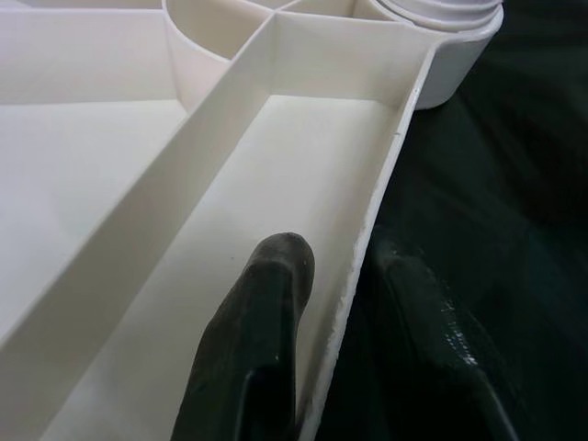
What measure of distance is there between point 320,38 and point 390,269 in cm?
14.0

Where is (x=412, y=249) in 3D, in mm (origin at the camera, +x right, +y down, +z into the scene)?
(23, 6, 77)

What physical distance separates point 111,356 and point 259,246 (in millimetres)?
62

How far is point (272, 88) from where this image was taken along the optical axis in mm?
195

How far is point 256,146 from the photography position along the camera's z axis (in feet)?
0.566

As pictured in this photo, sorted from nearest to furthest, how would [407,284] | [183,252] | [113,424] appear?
[407,284] < [113,424] < [183,252]

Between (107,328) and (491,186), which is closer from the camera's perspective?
(107,328)

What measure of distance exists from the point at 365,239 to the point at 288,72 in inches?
5.27

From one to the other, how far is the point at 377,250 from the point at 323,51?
0.132 m

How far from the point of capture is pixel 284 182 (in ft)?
0.521

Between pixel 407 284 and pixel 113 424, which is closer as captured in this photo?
pixel 407 284

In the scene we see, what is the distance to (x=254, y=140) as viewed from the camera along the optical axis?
17.5cm

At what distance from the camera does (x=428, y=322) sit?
2.39 inches

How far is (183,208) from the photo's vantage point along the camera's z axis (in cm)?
13.6

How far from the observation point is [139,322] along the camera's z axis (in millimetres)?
117

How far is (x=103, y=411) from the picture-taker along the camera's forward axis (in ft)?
0.324

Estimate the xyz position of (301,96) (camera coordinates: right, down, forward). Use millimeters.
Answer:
(1, -65, 197)

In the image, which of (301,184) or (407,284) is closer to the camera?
(407,284)

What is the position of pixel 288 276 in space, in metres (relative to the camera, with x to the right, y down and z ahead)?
(-0.002, 0.011, 0.072)

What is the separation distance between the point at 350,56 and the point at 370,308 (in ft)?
0.450

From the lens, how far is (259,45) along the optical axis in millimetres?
164

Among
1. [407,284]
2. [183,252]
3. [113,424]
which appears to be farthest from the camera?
[183,252]

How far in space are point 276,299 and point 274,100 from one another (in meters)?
0.150
